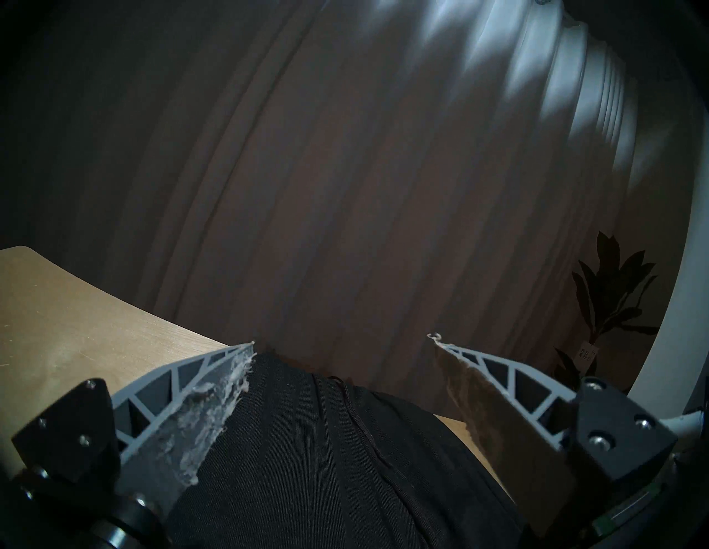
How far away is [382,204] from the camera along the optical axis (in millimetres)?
1084

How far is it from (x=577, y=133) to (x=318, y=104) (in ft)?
4.169

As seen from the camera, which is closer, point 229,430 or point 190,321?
point 229,430

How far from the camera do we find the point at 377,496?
0.262 metres

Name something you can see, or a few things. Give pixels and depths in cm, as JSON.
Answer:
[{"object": "cloth", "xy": [307, 460], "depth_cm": 27.7}]

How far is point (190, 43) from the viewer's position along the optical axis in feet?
2.672

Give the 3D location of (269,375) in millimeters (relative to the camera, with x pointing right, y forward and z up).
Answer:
(-119, 385, -150)

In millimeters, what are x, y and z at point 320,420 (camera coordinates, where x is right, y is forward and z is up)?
(-40, 350, -198)

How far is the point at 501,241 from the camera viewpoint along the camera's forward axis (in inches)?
45.14

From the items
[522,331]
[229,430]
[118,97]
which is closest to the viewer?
[229,430]

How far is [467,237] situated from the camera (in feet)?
3.662

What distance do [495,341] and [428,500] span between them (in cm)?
111.9

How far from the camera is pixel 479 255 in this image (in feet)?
3.778

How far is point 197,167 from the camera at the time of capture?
915mm

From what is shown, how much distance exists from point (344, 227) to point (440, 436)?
819mm

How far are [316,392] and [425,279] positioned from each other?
2.810 ft

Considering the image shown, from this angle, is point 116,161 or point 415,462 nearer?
point 415,462

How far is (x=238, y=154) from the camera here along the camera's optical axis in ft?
3.082
